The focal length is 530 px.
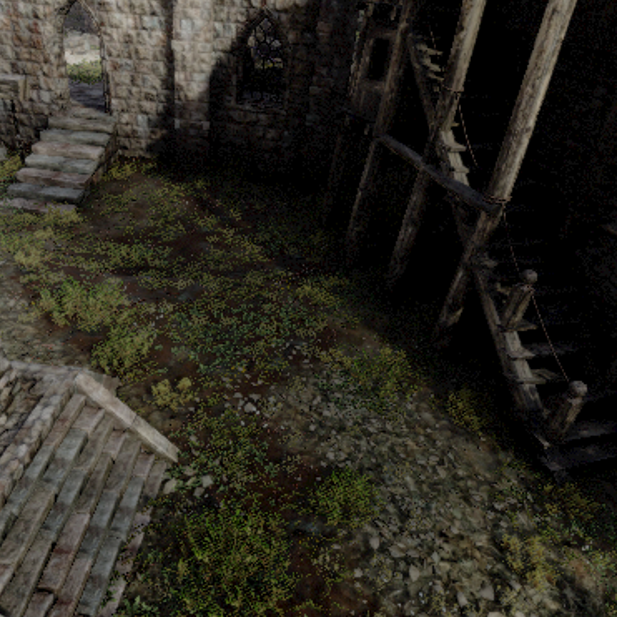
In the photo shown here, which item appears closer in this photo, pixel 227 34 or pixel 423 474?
pixel 423 474

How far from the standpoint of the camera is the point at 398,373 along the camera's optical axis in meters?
11.8

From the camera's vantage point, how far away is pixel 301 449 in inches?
386

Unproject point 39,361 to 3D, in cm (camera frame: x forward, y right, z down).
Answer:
(1093, -573, 113)

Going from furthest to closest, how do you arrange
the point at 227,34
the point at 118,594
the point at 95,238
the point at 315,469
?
the point at 227,34 → the point at 95,238 → the point at 315,469 → the point at 118,594

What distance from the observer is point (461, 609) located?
25.1 feet

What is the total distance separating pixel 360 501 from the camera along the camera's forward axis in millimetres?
8512

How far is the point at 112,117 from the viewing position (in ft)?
66.9

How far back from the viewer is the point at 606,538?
9.03 metres

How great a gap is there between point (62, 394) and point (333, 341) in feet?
21.6

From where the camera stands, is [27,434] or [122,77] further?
[122,77]

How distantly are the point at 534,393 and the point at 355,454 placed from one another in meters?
3.68

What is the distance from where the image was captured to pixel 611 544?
892cm

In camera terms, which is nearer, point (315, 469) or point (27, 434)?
point (27, 434)

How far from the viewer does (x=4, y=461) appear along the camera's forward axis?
6.81 meters

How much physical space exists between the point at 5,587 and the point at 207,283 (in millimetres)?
9171

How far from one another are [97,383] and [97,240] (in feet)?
31.2

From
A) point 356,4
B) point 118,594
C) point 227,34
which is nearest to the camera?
point 118,594

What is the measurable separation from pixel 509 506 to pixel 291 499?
380cm

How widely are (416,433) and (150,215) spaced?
12300 mm

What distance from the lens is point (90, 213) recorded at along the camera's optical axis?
701 inches

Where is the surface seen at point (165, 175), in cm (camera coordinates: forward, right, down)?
(2025, -552, -508)

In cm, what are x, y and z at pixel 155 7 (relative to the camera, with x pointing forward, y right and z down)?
(1848, -534, -1041)
